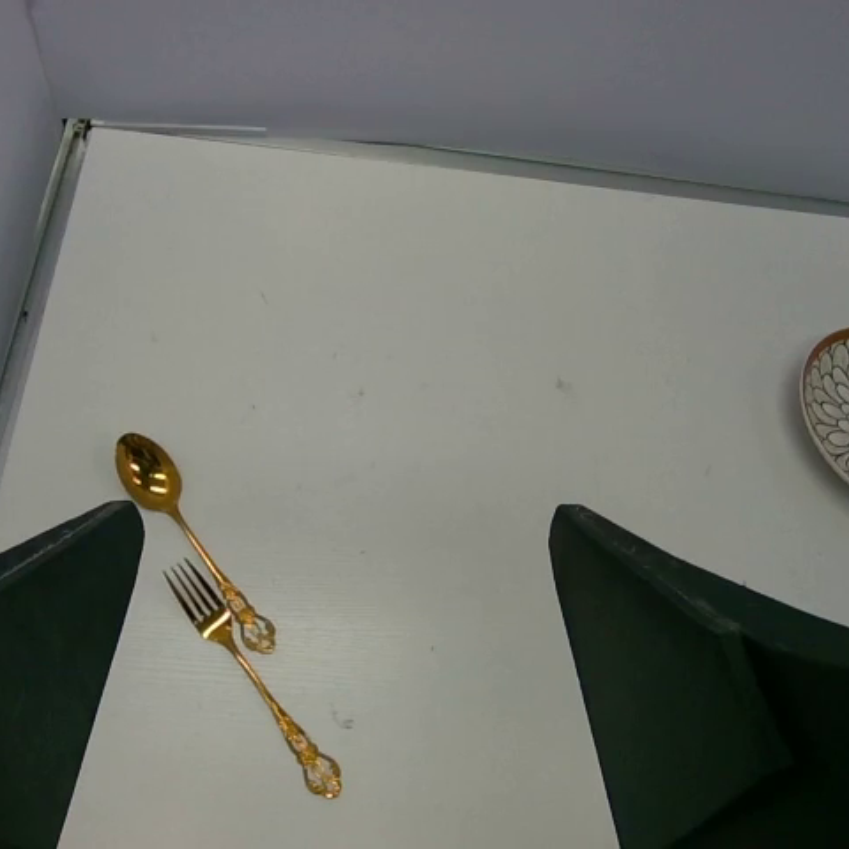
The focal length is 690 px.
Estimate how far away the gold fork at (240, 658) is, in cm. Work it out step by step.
Physical size ~ 20.8 cm
Endpoints: (175, 565), (337, 797)
Apparent size = sqrt((337 - 175)**2 + (797 - 565)**2) = 283 px
Distance from the camera = focal length * physical size / apparent size = 690 * 20.8 / 283 = 50.7 cm
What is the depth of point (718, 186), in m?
0.789
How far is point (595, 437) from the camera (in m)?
0.628
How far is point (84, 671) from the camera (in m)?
0.119
